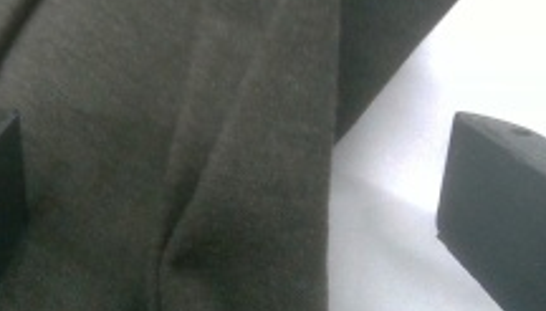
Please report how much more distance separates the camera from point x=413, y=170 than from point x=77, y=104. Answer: 6 cm
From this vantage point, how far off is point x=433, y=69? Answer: 15 cm
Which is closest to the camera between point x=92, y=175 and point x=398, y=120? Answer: point x=92, y=175
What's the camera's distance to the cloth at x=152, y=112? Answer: 9 cm
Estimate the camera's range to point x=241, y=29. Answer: 9 cm
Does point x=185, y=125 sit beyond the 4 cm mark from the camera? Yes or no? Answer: yes
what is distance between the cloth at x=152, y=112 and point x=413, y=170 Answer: 8 cm
